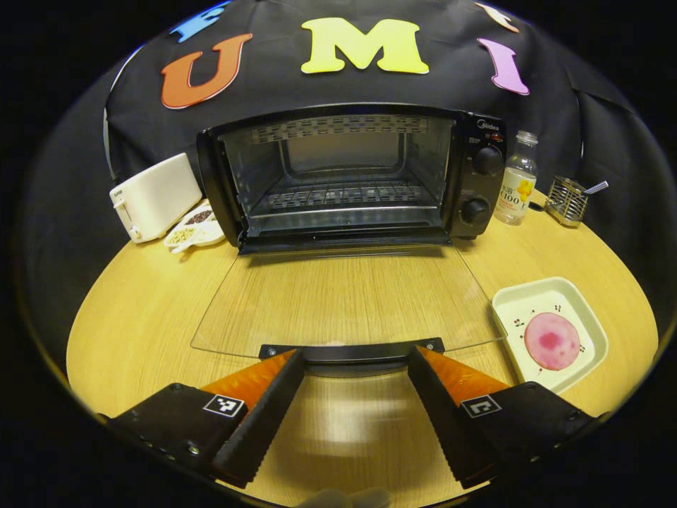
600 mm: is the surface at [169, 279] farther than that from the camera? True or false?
False
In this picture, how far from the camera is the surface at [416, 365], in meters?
0.12
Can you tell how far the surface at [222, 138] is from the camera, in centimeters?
18
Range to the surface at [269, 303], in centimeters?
22
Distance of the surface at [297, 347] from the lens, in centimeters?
16
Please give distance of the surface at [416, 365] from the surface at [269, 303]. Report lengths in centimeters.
15
